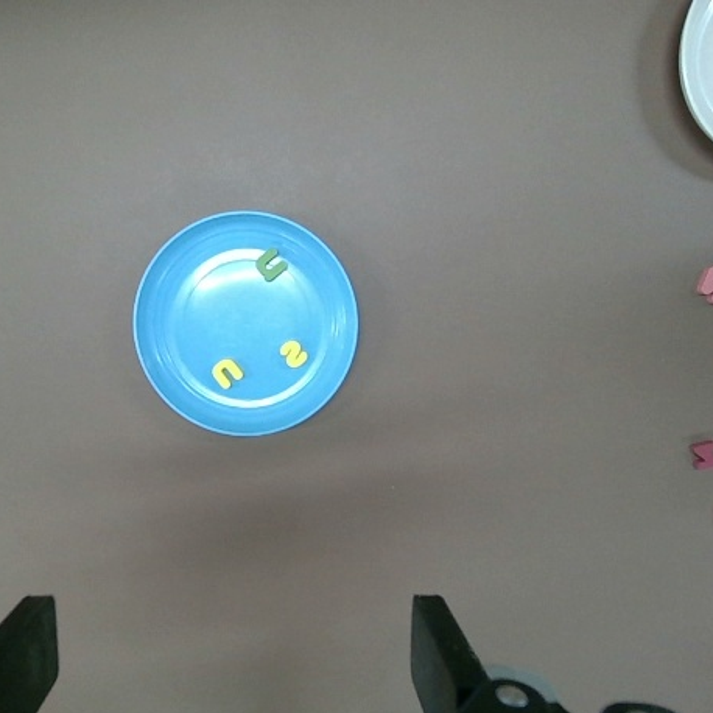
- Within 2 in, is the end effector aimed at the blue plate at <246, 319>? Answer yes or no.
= no
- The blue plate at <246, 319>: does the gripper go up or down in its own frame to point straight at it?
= up
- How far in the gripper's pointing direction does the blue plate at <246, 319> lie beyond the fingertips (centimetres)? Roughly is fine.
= 39
